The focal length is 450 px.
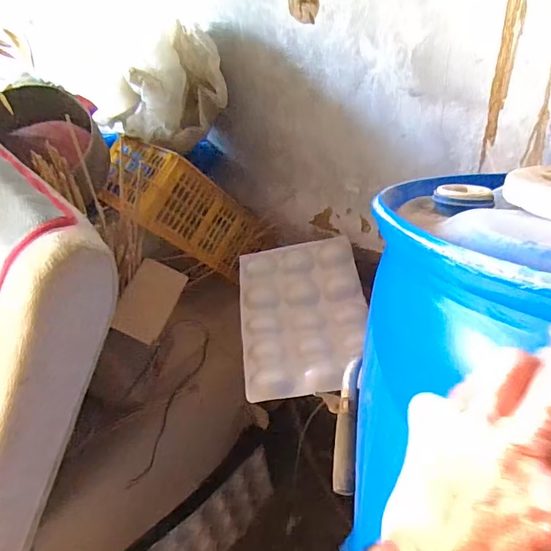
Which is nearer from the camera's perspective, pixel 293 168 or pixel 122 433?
pixel 122 433

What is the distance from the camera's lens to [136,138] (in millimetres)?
1075

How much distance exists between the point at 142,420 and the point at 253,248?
537 millimetres

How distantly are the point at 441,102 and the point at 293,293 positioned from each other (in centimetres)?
49.4

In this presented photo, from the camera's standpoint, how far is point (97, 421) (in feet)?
3.143

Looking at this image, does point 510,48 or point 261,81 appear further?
point 261,81

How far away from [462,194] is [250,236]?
0.759 metres

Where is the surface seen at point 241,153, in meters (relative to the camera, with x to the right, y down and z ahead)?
(-0.098, -0.351, 1.295)

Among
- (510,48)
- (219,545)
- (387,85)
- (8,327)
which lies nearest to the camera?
(8,327)

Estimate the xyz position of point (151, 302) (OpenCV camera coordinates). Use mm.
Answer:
(-263, 57, 953)

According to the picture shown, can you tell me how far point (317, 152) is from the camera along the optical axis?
1102mm

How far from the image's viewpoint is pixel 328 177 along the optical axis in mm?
1123

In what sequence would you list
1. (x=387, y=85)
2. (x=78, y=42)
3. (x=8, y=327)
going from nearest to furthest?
1. (x=8, y=327)
2. (x=387, y=85)
3. (x=78, y=42)

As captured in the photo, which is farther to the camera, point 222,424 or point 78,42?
point 78,42

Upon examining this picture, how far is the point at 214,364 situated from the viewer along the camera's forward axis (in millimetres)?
1117

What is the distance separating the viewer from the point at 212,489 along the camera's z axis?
134.4 centimetres

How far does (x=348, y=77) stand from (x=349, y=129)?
0.376 ft

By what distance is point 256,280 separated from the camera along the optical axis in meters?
1.071

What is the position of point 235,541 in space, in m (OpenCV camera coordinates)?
(-0.128, 0.860, 1.454)

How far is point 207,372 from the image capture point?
1100 mm

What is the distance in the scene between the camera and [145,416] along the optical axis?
100.3 cm

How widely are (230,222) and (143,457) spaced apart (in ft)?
1.940

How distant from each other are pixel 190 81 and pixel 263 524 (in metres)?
1.390
